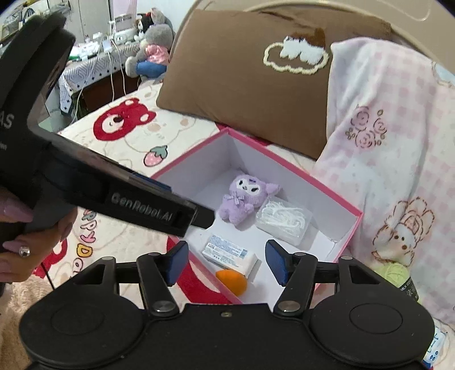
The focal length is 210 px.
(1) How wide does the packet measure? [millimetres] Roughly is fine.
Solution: 43
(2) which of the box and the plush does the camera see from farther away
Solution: plush
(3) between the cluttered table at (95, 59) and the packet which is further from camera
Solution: cluttered table
